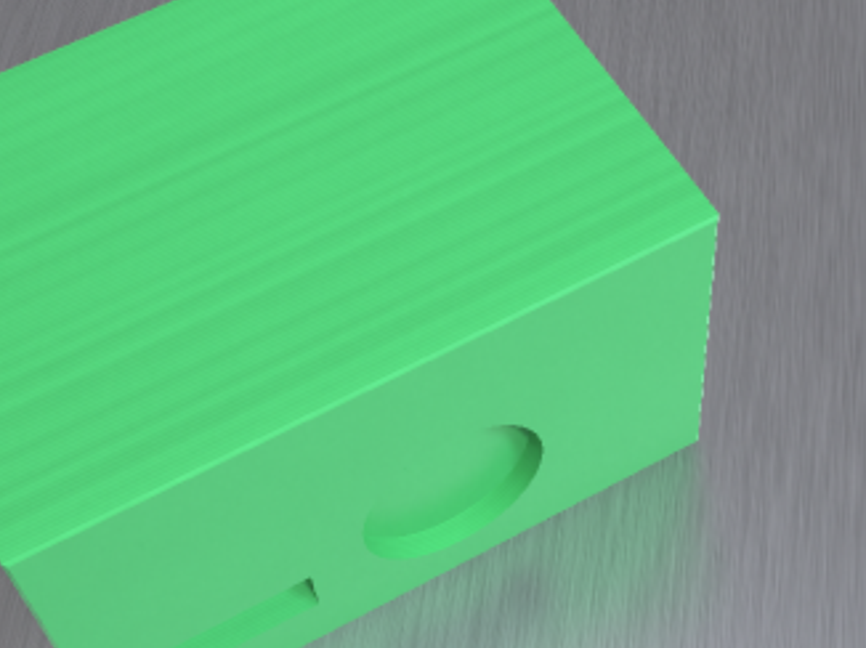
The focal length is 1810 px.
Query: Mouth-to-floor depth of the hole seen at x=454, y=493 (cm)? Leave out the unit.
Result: 0.4
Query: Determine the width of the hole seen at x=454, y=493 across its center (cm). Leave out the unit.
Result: 2.7
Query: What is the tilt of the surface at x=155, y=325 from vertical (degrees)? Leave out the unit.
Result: 90
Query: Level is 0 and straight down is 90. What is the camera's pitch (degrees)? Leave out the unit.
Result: 56
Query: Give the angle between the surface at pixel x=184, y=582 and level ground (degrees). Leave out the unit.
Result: 90
